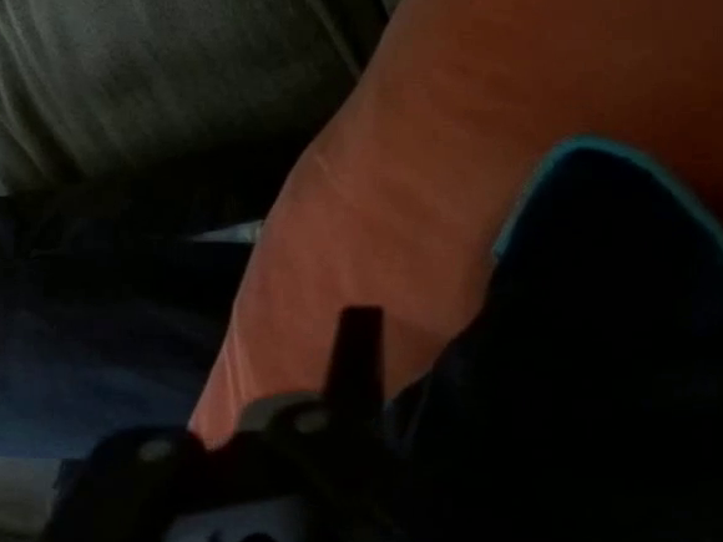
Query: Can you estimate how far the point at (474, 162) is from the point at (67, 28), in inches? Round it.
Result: 15
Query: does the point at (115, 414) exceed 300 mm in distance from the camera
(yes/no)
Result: Yes
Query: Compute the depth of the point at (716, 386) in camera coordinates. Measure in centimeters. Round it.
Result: 17
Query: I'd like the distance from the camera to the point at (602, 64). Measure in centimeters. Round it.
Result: 22
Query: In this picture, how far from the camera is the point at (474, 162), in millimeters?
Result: 246
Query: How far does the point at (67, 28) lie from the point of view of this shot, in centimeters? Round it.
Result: 56
